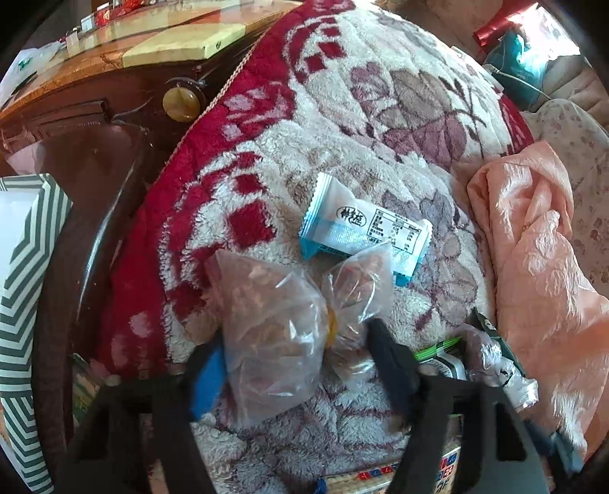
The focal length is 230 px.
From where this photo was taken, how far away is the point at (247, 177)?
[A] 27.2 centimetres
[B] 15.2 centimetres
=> [B]
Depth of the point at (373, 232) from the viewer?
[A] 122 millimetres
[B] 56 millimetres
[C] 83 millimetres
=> [A]
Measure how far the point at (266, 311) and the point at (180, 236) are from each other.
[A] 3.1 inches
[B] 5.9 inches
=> [A]
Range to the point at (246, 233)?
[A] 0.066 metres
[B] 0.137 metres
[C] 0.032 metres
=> [B]
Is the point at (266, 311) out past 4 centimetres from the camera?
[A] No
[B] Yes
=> [B]
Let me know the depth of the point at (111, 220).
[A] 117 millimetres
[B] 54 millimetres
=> [A]
